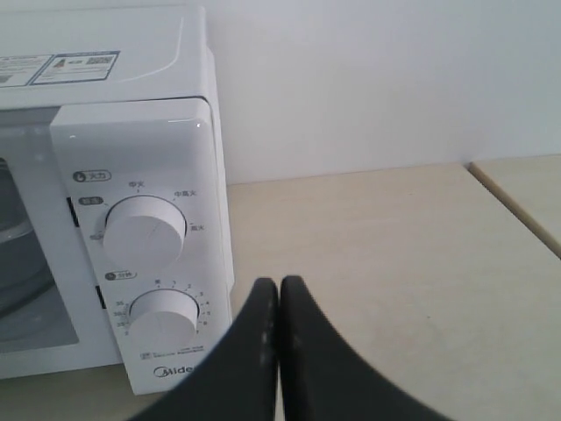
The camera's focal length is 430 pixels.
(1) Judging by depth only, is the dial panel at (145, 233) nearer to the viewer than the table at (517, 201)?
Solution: yes
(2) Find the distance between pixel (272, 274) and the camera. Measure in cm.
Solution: In this image, the depth of pixel (272, 274) is roughly 50.8 cm.
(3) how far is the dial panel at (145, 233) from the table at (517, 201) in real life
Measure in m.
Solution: The distance of the table at (517, 201) from the dial panel at (145, 233) is about 0.568 m.
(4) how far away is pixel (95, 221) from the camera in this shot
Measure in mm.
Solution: In camera coordinates, pixel (95, 221) has a depth of 256 mm.
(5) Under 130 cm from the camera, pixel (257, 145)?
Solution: yes
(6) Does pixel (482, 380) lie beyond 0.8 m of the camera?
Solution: no
